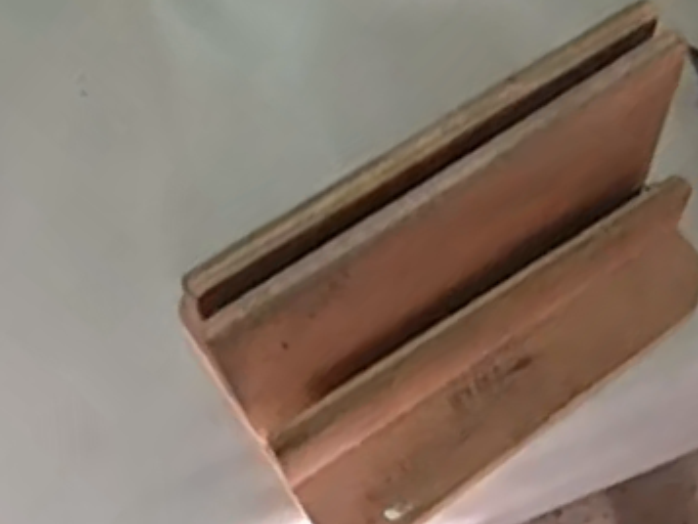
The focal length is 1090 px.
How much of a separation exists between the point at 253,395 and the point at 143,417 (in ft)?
0.293

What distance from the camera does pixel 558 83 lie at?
0.383m

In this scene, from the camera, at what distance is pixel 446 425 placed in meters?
0.439

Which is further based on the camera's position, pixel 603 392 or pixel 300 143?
pixel 300 143

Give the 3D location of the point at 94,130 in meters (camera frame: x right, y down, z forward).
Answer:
(-0.119, -0.062, 0.522)

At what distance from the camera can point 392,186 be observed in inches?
14.53

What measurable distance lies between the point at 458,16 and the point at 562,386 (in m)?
0.206

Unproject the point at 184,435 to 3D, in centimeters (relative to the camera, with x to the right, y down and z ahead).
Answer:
(-6.8, 7.2, 45.6)

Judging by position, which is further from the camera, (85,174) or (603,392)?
(85,174)

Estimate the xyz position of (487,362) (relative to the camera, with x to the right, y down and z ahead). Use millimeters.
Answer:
(57, 41, 442)

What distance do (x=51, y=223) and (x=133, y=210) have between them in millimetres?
37

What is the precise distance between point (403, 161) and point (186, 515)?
175mm

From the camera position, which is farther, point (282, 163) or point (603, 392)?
point (282, 163)

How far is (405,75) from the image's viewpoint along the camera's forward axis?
1.771ft

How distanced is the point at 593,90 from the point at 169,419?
22.0 centimetres

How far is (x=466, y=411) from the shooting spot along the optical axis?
44.0 centimetres

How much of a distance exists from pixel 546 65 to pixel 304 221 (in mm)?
104

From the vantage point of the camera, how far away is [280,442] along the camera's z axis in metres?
0.401

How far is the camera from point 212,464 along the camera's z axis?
452 mm

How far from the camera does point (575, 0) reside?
20.94 inches

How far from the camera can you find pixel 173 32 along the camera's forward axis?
1.769ft
